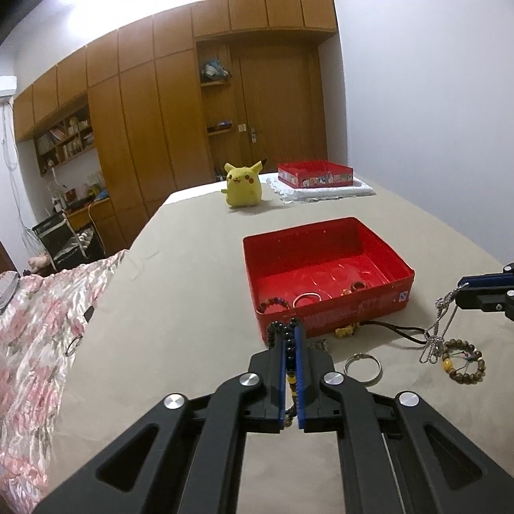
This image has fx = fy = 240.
Query: Do you think the red box at 321,257 is narrow enough for the gripper fingers if they open to 500 mm? (Y/N)
Result: Y
Query: In relation to the yellow plush toy, is the red box at 321,257 right or left in the image?
Result: right
Query: In terms of distance from the camera, is the yellow plush toy closer or farther than the red box at 321,257?
Result: farther
